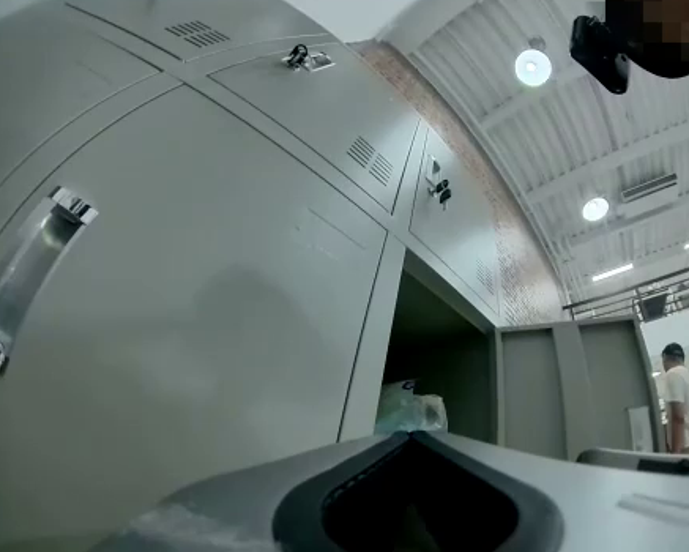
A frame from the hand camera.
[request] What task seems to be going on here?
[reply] The gripper seems to be reaching toward an open locker, perhaps to put something in or take something out.
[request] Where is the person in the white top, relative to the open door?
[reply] To the right of it, in the background
[request] the depth at the spot at pixel (314, 407) in millimeters?
[reply] 146
[request] please estimate depth for the spot at pixel (517, 425)
Report lengths in millimeters.
[reply] 247
[request] Are the camera and the bag at (409, 410) less than 600 mm apart? Return a boolean.
[reply] true
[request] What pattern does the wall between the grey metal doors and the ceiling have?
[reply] A brick pattern
